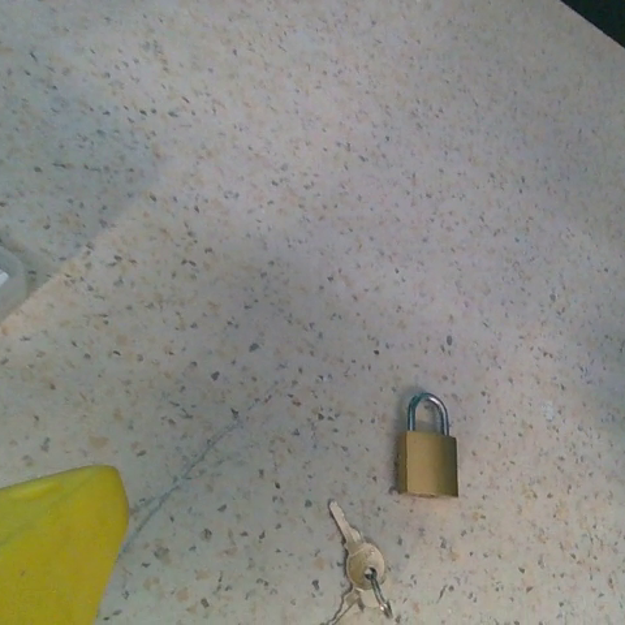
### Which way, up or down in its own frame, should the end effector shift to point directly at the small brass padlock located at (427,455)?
Down.

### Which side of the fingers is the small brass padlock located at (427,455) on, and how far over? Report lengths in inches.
Right 0.8 inches.

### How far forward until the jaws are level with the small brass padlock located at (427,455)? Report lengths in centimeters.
8.6 centimeters.

